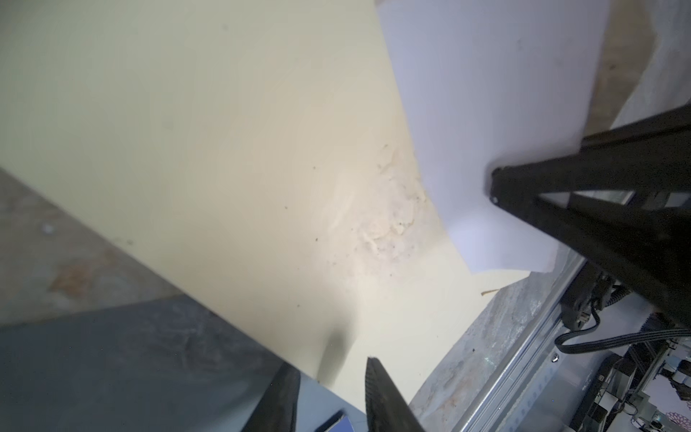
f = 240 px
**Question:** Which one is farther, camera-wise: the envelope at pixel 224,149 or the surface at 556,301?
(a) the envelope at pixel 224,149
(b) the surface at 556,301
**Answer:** b

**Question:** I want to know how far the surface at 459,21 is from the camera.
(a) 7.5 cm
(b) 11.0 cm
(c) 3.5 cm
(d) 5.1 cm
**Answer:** a

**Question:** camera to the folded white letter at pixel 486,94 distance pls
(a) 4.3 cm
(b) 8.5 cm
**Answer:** b

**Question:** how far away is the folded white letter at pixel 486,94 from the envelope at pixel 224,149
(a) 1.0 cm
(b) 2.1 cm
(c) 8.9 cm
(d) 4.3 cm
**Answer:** c

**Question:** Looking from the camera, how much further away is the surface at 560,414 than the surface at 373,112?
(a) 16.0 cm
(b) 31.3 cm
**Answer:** b

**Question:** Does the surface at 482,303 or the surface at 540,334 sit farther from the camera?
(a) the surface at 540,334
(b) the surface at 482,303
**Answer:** a

